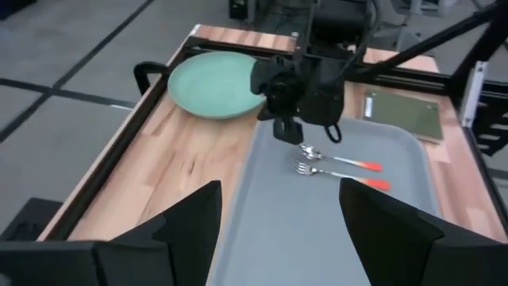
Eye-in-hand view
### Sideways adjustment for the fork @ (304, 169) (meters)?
Something like 0.084 meters to the right.

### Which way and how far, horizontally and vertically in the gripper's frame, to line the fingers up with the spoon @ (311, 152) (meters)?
It's 0.102 meters to the right and 0.140 meters down.

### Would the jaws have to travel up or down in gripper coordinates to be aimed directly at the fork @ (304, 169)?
In the tool frame, pointing straight at the fork @ (304, 169) requires the gripper to move down.

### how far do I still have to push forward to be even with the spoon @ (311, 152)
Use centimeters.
40.2 centimeters.

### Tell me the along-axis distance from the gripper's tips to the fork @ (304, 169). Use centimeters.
Still 37.1 centimeters.

